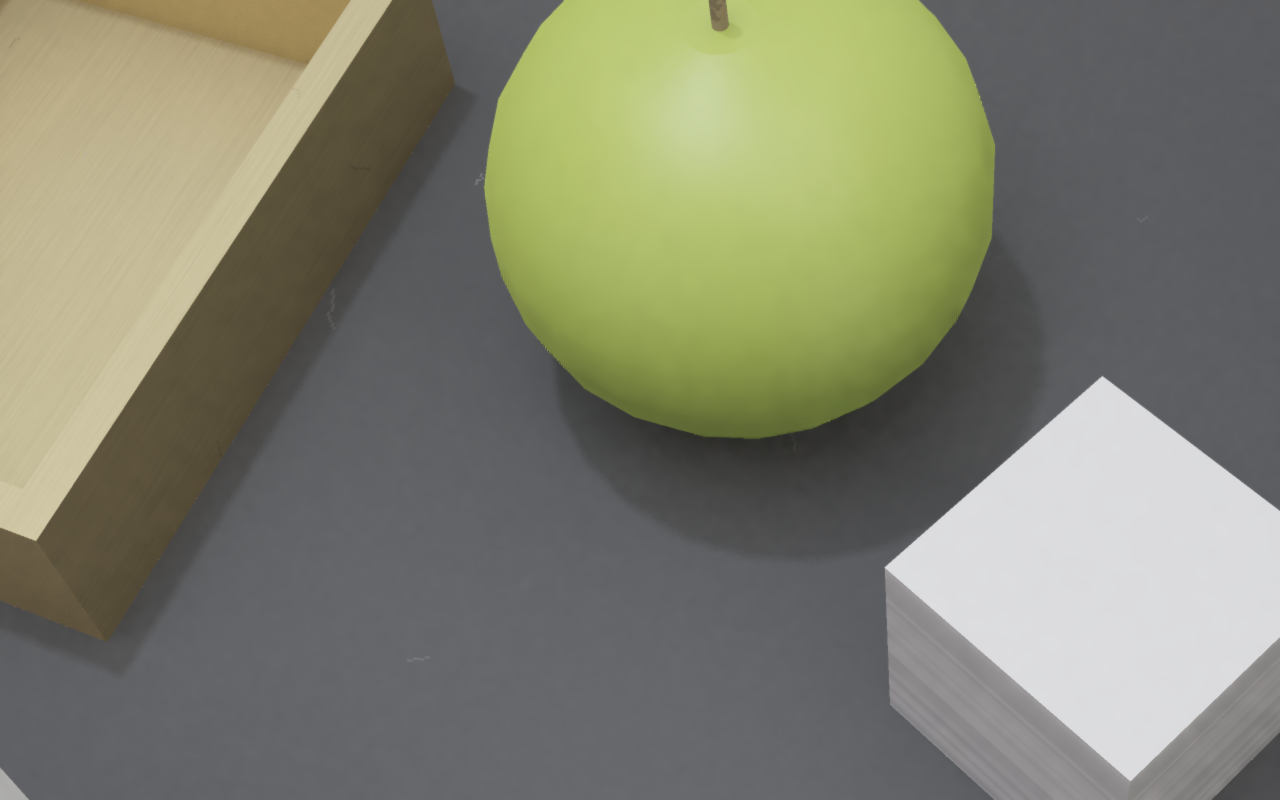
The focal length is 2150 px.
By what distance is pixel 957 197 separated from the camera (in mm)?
312

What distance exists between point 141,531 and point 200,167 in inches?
3.21

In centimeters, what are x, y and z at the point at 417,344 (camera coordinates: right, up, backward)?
(-3.9, 1.0, -37.3)

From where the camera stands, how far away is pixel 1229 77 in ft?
1.265

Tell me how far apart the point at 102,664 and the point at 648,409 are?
99 millimetres

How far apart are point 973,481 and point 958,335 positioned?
29mm

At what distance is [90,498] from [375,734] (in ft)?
0.187

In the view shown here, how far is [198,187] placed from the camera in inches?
15.55

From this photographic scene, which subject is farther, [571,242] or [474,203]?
[474,203]

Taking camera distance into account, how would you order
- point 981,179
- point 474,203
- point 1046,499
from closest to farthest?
point 1046,499, point 981,179, point 474,203

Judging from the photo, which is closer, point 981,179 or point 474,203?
point 981,179

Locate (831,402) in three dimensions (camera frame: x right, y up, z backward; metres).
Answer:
(0.029, 0.000, -0.322)

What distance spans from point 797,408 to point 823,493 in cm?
3.2

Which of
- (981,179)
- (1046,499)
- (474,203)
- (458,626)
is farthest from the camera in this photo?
(474,203)

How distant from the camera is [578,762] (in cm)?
32.7

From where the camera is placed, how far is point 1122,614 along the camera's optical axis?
0.282 meters

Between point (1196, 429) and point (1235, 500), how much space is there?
0.058 m

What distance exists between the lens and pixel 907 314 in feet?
1.029

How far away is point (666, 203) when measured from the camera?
11.84 inches

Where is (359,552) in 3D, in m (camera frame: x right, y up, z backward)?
(-0.046, -0.025, -0.352)

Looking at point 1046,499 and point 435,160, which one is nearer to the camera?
point 1046,499

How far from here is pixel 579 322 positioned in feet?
1.037

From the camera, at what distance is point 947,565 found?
289 millimetres
